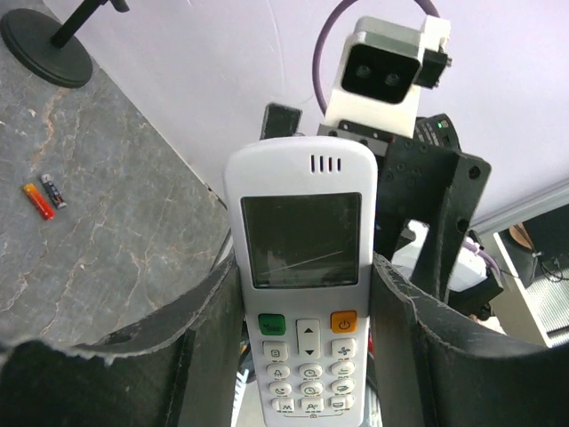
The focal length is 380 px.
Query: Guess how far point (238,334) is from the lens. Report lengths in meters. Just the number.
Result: 0.119
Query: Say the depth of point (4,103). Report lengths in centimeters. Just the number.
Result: 47.1
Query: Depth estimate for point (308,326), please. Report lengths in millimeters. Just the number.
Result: 136
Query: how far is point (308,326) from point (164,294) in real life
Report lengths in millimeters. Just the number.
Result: 438
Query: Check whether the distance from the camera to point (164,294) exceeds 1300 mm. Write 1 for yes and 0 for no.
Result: 0
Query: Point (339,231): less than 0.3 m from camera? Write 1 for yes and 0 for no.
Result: 1
